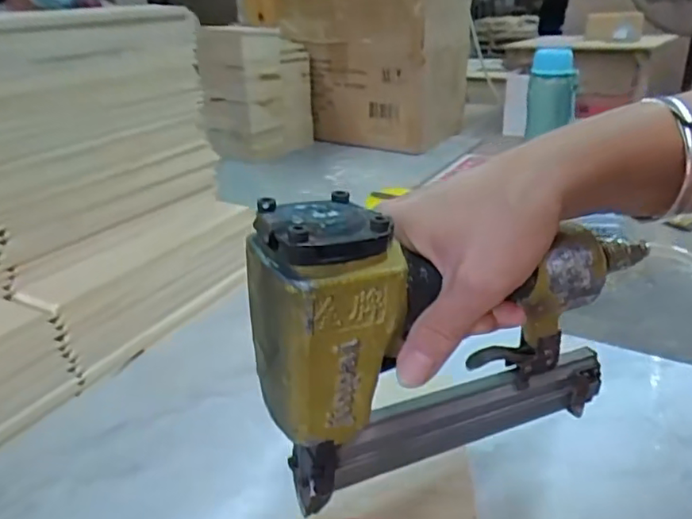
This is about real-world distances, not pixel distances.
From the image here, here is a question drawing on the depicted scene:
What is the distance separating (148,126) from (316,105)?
761mm

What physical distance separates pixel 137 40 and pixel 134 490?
0.417 metres

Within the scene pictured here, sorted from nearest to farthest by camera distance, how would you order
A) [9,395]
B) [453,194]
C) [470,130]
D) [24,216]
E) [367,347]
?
[367,347]
[453,194]
[9,395]
[24,216]
[470,130]

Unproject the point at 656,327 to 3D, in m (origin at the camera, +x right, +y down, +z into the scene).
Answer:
(0.328, 0.072, 0.593)

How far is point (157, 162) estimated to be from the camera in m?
0.620

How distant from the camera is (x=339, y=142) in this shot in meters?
1.327

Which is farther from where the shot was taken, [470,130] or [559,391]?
[470,130]

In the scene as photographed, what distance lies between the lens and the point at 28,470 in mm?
428

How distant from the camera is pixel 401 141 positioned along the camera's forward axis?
1293 mm

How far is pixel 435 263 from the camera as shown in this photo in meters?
0.266

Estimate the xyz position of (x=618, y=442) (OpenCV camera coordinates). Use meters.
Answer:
(0.214, 0.144, 0.441)

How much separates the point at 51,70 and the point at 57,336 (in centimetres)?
23.3

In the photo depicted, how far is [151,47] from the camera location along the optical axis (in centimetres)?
57.5

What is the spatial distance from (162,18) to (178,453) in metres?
0.432

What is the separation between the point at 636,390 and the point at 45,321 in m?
0.515

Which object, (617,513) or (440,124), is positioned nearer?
(617,513)

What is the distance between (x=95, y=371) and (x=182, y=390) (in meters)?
0.084

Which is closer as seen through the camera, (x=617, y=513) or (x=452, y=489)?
(x=452, y=489)

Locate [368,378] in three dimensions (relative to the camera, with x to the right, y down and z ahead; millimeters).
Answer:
(10, 53, 249)

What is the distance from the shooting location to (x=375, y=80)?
4.034 feet

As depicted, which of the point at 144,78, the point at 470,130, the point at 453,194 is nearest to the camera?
the point at 453,194

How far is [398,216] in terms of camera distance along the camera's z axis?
10.70 inches

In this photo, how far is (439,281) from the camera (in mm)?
267
